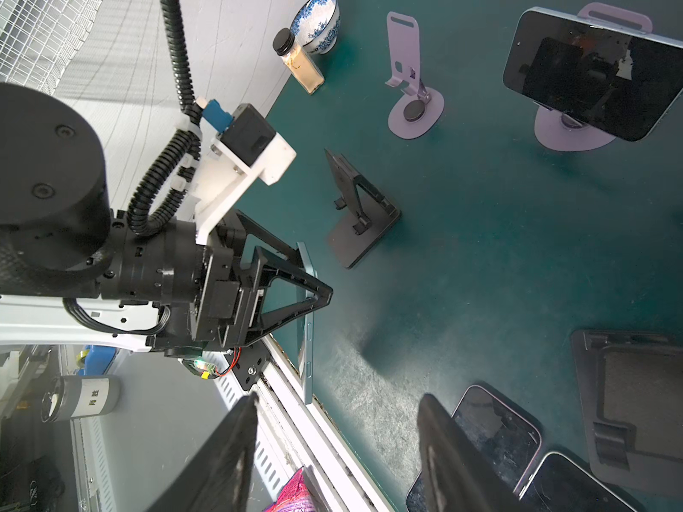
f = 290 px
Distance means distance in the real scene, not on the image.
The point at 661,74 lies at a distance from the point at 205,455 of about 36.1 cm.
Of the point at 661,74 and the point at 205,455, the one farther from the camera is the point at 661,74.
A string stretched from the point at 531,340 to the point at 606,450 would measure 10.0 cm.
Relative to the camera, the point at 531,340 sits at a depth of 30.1 cm.
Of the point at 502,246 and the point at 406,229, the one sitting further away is the point at 406,229.
